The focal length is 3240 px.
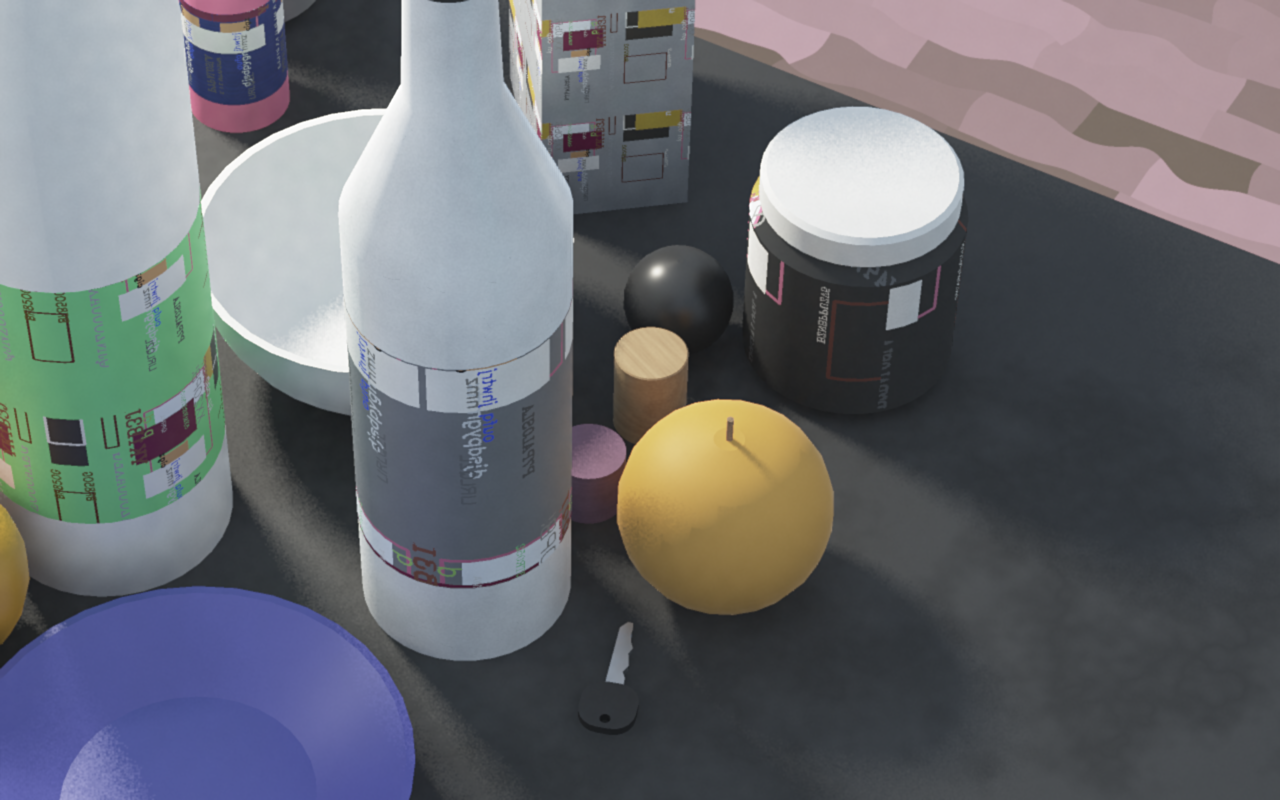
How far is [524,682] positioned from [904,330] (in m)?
0.197

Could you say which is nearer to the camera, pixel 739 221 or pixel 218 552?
pixel 218 552

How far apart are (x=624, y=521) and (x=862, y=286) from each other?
127 mm

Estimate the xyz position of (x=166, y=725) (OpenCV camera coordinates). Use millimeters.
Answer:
(-165, 114, 1131)

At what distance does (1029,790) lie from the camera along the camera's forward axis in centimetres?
112.4

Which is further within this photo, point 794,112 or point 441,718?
point 794,112

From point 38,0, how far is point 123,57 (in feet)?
0.108

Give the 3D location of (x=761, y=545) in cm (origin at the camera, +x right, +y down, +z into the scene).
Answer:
(4.2, 5.1, 112.9)

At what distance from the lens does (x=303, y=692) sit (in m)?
1.135

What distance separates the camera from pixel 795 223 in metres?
1.184

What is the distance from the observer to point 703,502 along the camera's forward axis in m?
1.127

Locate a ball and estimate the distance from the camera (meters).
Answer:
[680,295], 1.235 meters

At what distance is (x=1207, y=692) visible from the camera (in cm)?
115.6

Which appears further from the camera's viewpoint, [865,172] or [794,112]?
[794,112]

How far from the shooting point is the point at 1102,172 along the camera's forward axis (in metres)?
2.605

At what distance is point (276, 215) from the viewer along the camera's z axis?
1272mm

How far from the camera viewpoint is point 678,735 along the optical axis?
113.8 cm

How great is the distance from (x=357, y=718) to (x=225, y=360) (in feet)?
0.645

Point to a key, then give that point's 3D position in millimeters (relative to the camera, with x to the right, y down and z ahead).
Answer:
(611,693), at (-10, 104, 1146)
